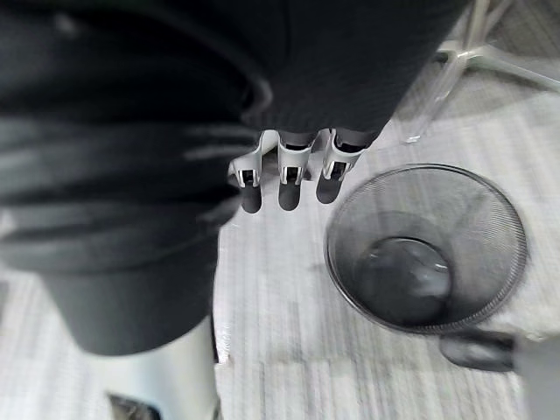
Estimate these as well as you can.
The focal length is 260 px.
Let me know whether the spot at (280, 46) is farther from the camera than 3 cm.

Yes.

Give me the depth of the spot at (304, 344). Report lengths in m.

~0.564 m.

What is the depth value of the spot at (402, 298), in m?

~0.517 m.

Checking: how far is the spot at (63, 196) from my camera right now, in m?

~0.044 m.

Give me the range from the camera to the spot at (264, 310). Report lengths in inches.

~24.3 in.

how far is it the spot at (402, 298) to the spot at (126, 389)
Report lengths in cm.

~55.3 cm.

